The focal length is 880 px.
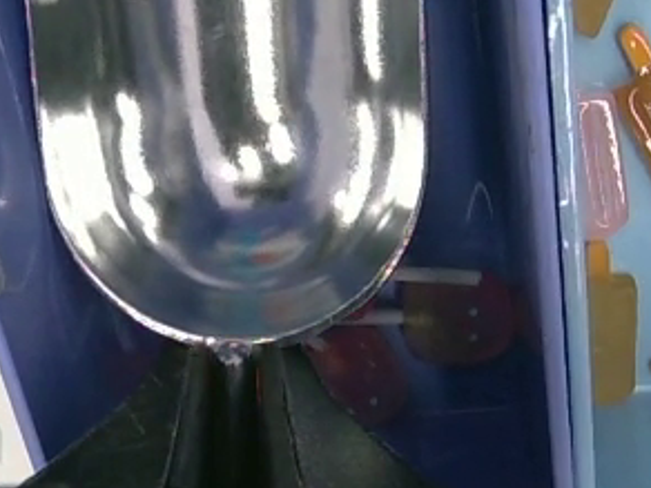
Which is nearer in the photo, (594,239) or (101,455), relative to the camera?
(101,455)

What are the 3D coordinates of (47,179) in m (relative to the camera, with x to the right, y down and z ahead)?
(-0.041, -0.010, 0.127)

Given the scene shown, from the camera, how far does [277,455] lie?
0.298ft

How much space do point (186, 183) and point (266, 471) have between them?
0.171 feet

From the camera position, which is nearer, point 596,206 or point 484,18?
point 484,18

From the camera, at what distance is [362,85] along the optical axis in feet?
0.425

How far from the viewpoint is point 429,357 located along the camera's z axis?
0.598 feet

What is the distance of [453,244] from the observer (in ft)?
0.569

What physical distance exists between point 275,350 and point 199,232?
0.021 metres

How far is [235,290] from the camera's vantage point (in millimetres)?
127

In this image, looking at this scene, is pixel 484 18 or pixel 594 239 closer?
pixel 484 18

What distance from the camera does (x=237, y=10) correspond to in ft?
0.419

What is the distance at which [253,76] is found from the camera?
12.9cm

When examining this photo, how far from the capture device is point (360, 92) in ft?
0.425

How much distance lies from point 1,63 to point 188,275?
4.1 centimetres

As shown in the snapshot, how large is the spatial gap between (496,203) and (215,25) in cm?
6.8

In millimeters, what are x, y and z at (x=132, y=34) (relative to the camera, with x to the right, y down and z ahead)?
(-29, -31, 128)

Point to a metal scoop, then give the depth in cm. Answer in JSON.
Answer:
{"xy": [226, 94], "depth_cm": 13.0}
